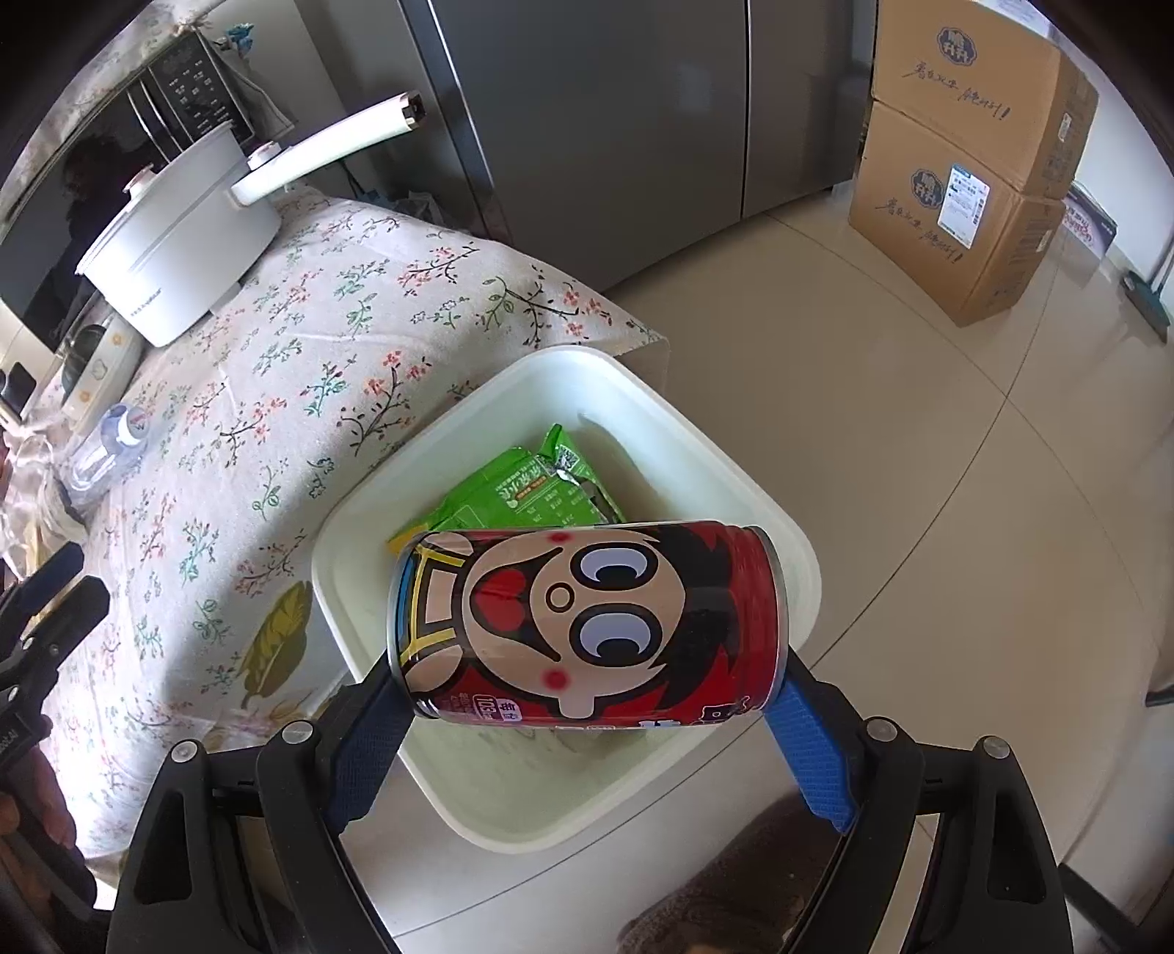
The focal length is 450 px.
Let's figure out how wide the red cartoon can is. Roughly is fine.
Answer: around 2 inches
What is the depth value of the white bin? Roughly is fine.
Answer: around 8 inches
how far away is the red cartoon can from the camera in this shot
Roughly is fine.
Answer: around 3 inches
